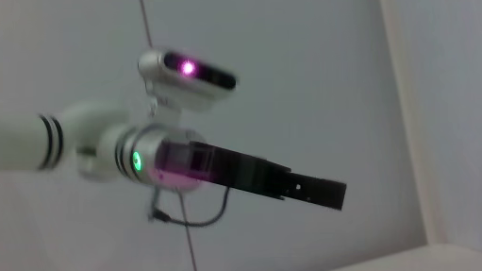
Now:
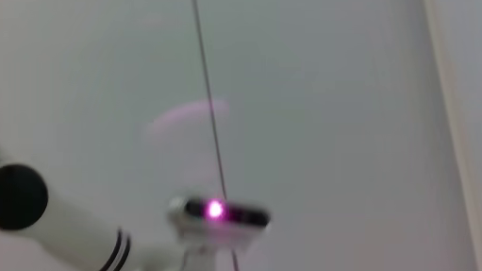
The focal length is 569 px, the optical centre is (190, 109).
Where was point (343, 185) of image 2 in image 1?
[286, 106]
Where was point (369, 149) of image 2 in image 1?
[310, 68]
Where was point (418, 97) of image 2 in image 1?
[357, 13]
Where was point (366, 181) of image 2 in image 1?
[308, 101]
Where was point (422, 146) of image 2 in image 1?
[362, 62]
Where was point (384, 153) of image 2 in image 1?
[325, 71]
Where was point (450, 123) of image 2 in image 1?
[389, 37]
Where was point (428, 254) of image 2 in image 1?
[370, 167]
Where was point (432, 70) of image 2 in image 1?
out of view
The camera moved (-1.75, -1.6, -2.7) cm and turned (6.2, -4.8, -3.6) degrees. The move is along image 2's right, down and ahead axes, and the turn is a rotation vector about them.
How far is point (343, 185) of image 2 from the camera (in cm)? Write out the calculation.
In image 1: (286, 106)
Lens distortion: small
Without the rotation = (286, 106) rotated by (-6.2, 4.8, 3.6) degrees = (335, 176)
Shift in y = 176 − 185 = -9 px, too small to triangulate
Estimated depth ≈ 86.9 cm
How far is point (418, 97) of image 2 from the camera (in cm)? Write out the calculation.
In image 1: (357, 13)
Lens distortion: small
Without the rotation = (357, 13) rotated by (-6.2, 4.8, 3.6) degrees = (412, 86)
Shift in y = 86 − 97 = -11 px
Pixels from centre = 86 − 109 = -23 px
Depth = (focal length × move down − pixels from centre × move ahead) ÷ shift = (569 × (-1.6) − (-23) × (-2.7)) ÷ (-11) = (-910.4 − 62.1) ÷ (-11) = -972.5 ÷ (-11) = 88.4 cm
